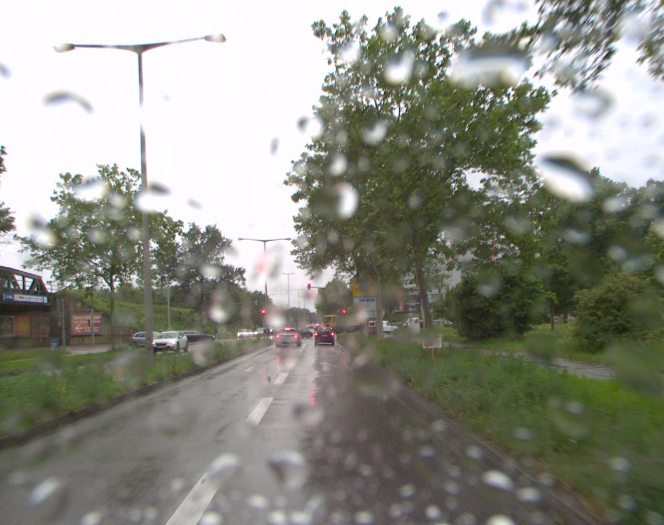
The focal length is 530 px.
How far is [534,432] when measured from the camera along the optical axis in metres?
5.27

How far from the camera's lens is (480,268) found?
16.3m

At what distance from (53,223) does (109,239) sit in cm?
878

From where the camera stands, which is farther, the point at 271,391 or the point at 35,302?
the point at 35,302

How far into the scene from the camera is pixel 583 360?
65.2 ft

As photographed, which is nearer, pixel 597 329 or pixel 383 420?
pixel 597 329

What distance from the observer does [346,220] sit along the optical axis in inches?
1304

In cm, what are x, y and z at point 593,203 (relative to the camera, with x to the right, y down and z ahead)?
(3194, -695, 6789)

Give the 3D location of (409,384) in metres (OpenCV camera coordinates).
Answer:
(1.76, 2.80, 12.07)

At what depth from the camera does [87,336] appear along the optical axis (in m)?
66.0

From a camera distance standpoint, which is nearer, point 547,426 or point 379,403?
point 547,426

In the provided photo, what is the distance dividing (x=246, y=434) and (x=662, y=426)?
17.8 ft

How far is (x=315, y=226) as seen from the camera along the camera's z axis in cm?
3359

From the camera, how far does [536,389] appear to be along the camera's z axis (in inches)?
274

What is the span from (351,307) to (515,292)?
23.1m

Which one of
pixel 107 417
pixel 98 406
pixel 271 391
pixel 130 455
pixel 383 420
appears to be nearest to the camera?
pixel 130 455

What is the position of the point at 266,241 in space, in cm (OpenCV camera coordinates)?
(-667, -191, 5365)

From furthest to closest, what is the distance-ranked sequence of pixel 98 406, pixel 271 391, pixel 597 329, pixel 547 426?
pixel 597 329
pixel 271 391
pixel 98 406
pixel 547 426

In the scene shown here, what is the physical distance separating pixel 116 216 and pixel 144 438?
98.9 ft

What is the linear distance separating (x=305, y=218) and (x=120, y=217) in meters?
11.6

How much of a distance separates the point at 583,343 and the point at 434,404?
656 inches

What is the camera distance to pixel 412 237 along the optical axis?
19.1 m

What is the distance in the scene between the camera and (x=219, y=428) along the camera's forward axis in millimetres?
7812
